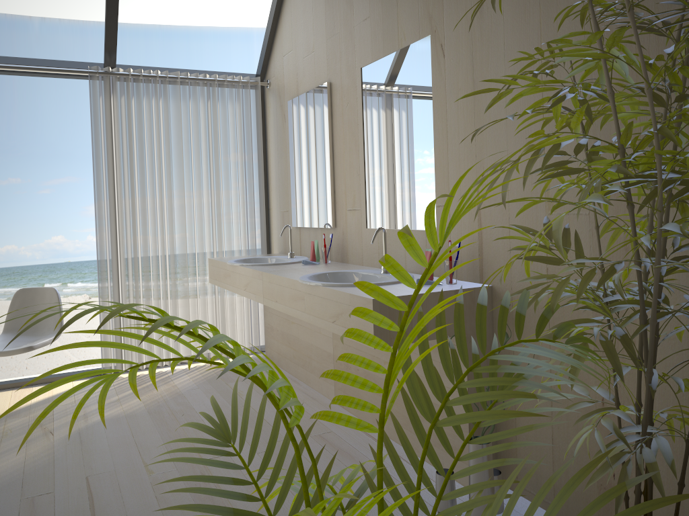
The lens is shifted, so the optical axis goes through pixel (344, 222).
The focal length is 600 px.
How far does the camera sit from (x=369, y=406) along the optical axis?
71 centimetres

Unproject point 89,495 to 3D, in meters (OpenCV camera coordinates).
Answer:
(-1.00, 1.08, 2.34)

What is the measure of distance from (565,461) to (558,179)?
1074 mm

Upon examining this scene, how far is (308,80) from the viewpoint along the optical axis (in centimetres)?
383

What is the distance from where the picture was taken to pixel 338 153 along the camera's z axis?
3481mm

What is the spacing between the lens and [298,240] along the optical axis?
162 inches

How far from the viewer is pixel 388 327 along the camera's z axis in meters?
0.67

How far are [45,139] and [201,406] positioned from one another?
11.7 metres

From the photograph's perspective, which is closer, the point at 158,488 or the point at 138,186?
the point at 158,488

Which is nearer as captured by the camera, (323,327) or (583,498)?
(583,498)

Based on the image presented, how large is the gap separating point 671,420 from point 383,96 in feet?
6.89

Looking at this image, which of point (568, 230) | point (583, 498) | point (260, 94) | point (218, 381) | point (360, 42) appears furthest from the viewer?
point (260, 94)

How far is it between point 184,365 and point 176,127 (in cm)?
171

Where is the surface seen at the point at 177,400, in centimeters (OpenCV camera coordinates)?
(-98, 105, 351)

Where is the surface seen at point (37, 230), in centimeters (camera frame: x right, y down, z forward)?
(-674, 19, 1307)

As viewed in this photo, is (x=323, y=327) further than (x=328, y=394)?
No

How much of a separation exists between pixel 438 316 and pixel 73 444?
2.62 metres

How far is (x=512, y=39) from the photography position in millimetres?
2156

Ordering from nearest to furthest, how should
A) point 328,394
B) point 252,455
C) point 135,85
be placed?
point 252,455, point 328,394, point 135,85

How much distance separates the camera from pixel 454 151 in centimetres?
249

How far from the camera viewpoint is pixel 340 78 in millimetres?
3415

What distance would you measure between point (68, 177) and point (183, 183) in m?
10.4

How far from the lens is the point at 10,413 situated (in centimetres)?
337
